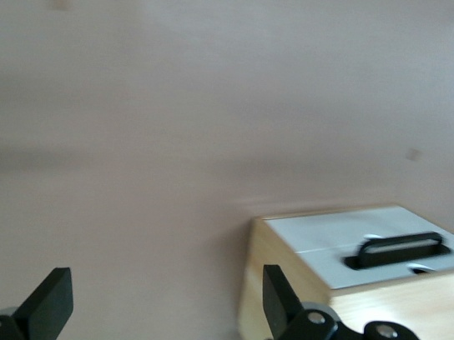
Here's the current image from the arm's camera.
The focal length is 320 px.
the handle seen at column 393, row 250 offset left or right of the jaws = Right 30.8cm.
the handle seen at column 393, row 250 depth along approach from the fingertips = 29.7cm.
